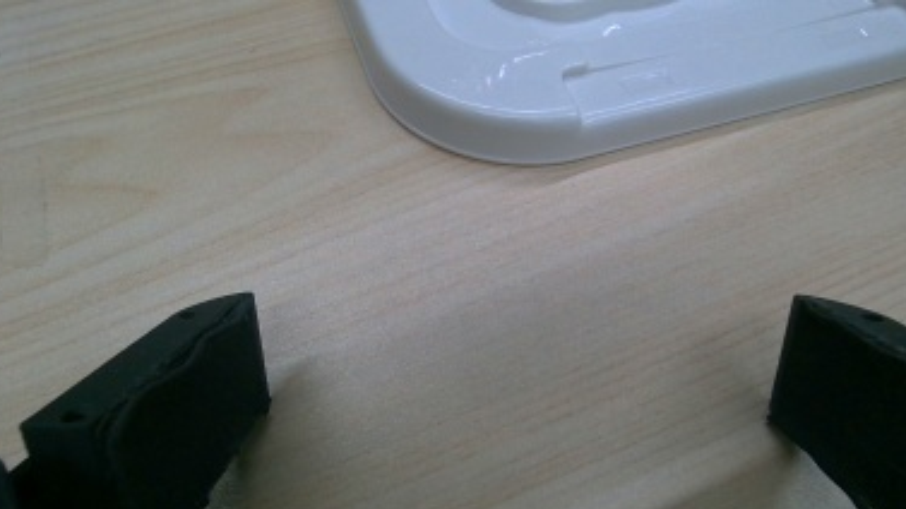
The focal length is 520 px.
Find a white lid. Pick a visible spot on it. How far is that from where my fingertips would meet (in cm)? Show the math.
Where the fingertips would meet: pixel (517, 323), depth: about 11.4 cm
White lid: pixel (525, 80), depth: about 11.7 cm
Forward = object depth - fingertip depth = 11.7 - 11.4 = 0.3 cm
Right of the fingertips: about 0.2 cm
Down from the fingertips: about -5.4 cm
Distance = sqrt(forward^2 + right^2 + down^2) = sqrt(0.3^2 + 0.2^2 + (-5.4)^2) = 5.4 cm
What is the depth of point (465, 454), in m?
0.09
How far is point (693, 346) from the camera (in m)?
0.10
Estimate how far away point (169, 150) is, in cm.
12.5
